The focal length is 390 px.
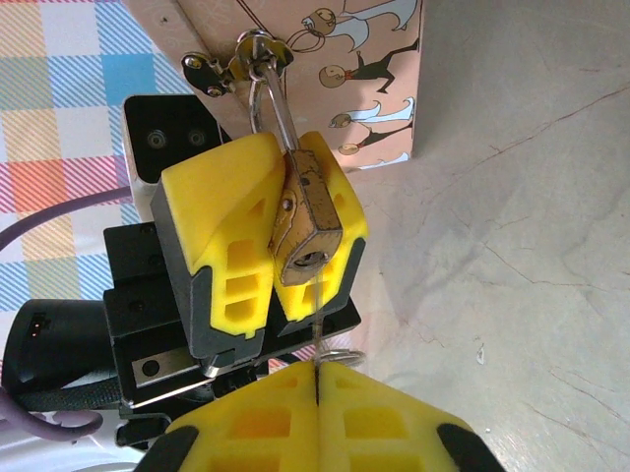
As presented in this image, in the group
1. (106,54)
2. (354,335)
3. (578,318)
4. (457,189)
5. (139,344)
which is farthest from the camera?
(106,54)

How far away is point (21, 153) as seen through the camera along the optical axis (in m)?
0.669

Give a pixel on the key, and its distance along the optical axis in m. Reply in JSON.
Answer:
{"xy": [317, 315], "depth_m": 0.140}

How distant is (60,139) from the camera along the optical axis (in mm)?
676

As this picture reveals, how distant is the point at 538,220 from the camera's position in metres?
0.131

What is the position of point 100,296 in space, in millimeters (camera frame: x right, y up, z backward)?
(-383, -108, -702)

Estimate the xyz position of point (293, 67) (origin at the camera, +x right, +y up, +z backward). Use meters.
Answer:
(-0.006, 0.059, -0.134)

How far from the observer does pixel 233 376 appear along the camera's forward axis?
0.178 m

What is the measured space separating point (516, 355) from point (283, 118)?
127 mm

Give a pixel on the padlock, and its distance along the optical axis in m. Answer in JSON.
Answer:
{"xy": [305, 222], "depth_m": 0.091}

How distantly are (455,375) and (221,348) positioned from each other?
136mm

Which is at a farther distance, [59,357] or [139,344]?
[59,357]

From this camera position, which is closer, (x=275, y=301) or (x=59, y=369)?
(x=275, y=301)

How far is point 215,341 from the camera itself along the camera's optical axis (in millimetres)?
122

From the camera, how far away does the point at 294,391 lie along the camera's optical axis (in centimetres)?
7.6

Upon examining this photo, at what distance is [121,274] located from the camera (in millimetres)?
146

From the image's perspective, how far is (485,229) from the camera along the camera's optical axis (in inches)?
6.45

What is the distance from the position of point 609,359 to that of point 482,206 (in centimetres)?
7.4

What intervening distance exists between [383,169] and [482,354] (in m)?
0.151

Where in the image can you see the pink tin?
[384,79]
